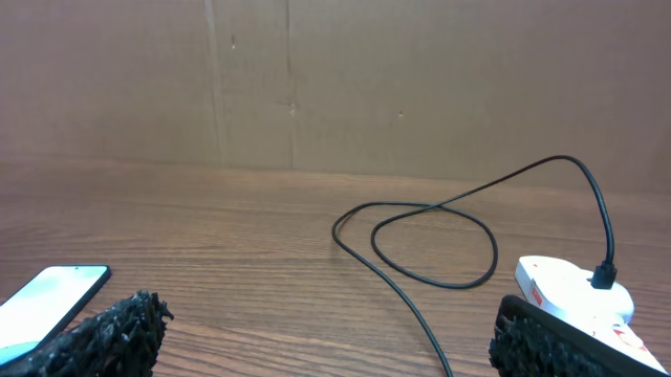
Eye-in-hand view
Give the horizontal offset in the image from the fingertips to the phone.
Centering the tool tip on the phone calls for a sideways translation of 28.2 cm left.
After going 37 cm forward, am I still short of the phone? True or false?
false
